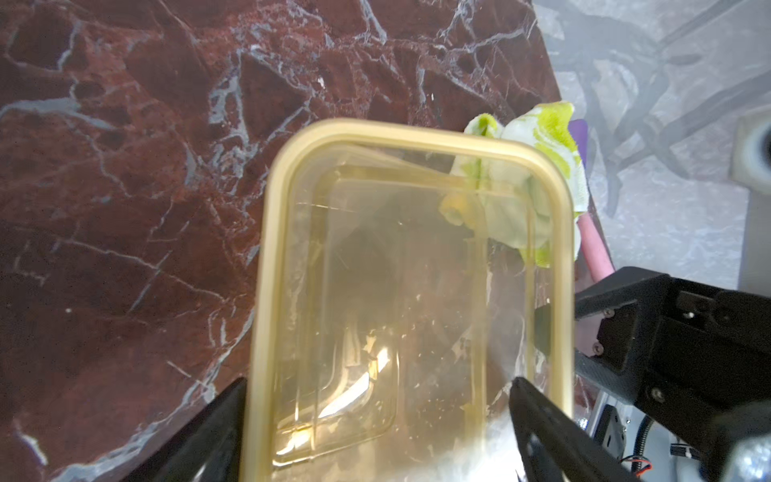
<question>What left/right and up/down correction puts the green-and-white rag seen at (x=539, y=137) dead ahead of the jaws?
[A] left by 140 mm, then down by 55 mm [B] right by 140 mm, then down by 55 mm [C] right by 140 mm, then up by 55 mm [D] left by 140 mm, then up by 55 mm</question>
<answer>C</answer>
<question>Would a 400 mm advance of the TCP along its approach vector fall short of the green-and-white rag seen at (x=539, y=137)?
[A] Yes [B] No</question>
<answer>B</answer>
